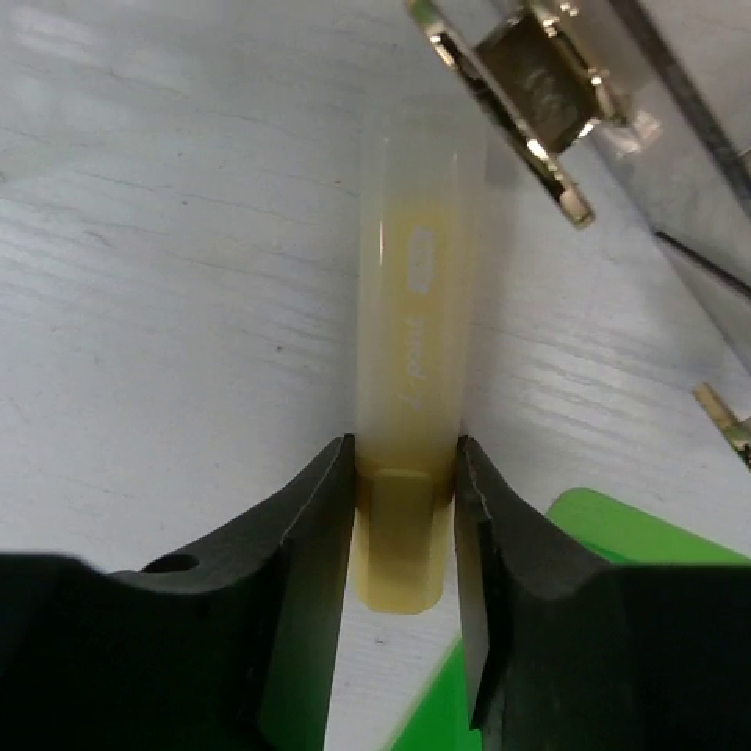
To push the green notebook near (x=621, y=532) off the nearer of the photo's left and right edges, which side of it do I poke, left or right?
left
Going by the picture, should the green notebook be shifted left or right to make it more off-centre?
right
